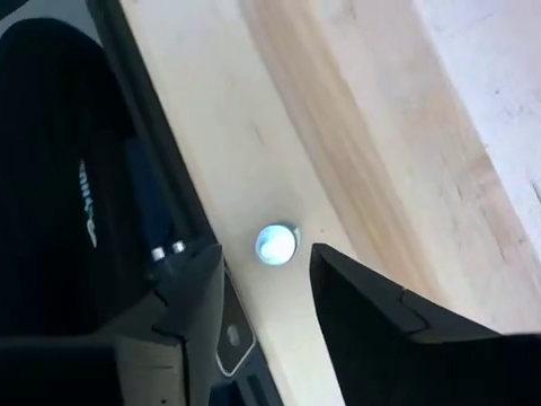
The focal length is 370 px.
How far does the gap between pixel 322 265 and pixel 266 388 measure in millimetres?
137

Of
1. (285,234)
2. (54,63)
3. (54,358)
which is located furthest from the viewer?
(54,63)

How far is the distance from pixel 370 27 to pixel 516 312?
0.152 metres

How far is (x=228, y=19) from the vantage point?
19.8 cm

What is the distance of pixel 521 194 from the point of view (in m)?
0.177

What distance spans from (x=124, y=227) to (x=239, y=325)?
90 mm

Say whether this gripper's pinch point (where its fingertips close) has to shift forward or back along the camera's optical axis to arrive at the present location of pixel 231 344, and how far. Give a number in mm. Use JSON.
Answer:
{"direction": "forward", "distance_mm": 53}

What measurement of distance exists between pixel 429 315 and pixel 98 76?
0.716 ft

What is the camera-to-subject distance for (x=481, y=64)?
7.00 inches

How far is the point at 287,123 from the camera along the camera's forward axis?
0.194 m

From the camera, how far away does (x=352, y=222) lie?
19.0 centimetres

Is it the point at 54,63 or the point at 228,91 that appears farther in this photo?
the point at 54,63

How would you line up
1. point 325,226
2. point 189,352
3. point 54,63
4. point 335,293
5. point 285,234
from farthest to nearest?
point 54,63 > point 325,226 > point 285,234 > point 335,293 > point 189,352

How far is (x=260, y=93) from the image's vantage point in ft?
0.644

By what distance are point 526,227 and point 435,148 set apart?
0.054 m

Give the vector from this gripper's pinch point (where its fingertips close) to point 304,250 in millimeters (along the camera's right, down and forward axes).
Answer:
(16, 7, 84)

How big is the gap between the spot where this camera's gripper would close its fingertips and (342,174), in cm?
9.4

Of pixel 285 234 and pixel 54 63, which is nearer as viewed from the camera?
pixel 285 234

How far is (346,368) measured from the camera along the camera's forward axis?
8.2 centimetres

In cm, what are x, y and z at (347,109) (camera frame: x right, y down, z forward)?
(3.8, -4.7, 18.9)

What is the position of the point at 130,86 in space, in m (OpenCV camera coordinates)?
(-0.082, -0.068, 0.207)

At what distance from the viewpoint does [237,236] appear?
0.657 ft

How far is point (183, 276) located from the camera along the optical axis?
82mm

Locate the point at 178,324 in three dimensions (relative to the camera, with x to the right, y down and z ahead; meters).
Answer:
(-0.016, 0.021, 0.062)

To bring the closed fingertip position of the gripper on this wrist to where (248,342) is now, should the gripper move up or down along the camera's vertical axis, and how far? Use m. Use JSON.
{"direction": "down", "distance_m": 0.049}

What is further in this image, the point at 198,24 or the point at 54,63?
the point at 54,63

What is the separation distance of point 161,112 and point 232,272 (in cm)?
9.9
